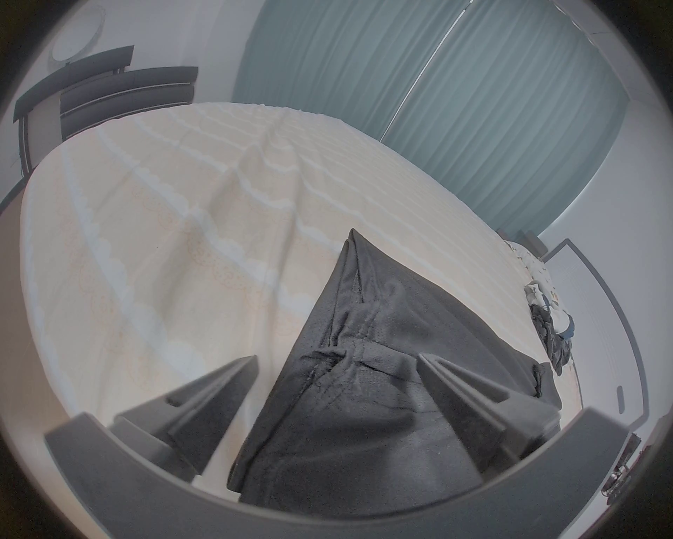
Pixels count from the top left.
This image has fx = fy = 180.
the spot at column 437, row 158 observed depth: 1.16 m.
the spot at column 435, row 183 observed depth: 0.87 m.
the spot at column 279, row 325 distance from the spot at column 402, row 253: 0.18 m.
